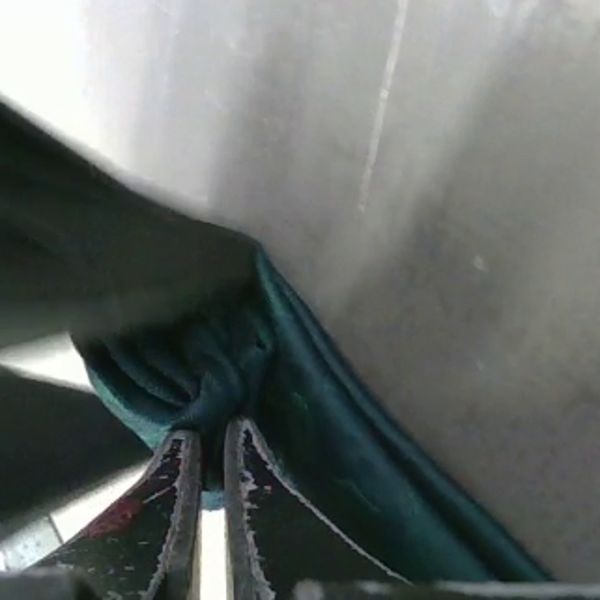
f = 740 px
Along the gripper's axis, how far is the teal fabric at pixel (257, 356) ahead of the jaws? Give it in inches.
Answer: 0.2
